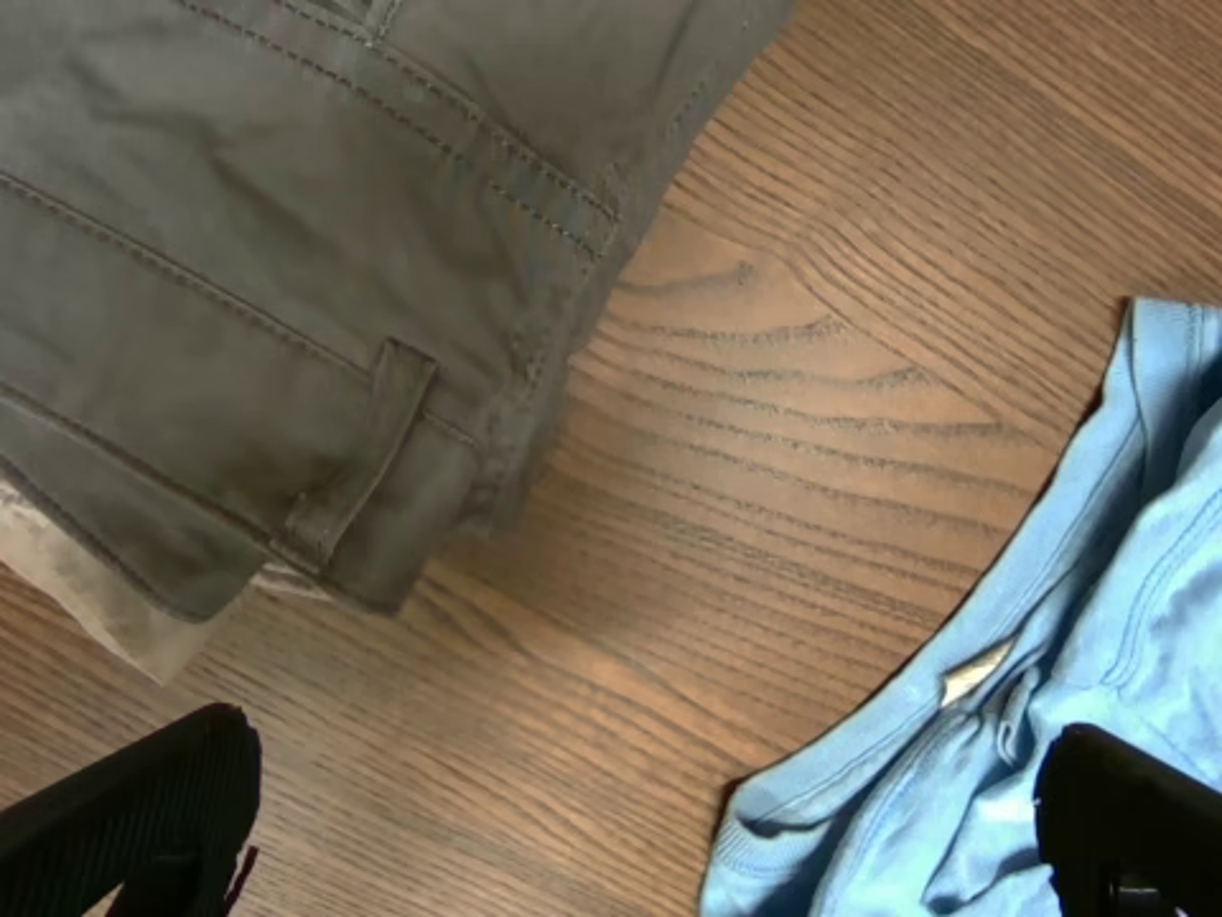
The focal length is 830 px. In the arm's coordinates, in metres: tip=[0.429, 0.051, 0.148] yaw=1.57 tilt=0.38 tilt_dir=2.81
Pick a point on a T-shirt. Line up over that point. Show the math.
T-shirt: pixel (1215, 620)
Going straight down, the gripper lands at: (584, 520)
Gap right in the image ~ 0.195 m
Gap up in the image ~ -0.031 m
Image right, in the arm's axes = (cos(yaw), sin(yaw)) = (cos(1.57), sin(1.57)) = (0.001, 1.000)
Image up, in the arm's axes = (-sin(yaw), cos(yaw)) = (-1.000, 0.001)
Move = gap right * image right + gap up * image up = 0.195 * (0.001, 1.000) + (-0.031) * (-1.000, 0.001) = (0.031, 0.195) m
Target = tip + move = (0.429, 0.051) + (0.031, 0.195) = (0.460, 0.246) m
Length of the move = sqrt(0.031**2 + 0.195**2) = 0.197 m
Already lined up (within 0.02 m)? 0.197 >= 0.02, so no
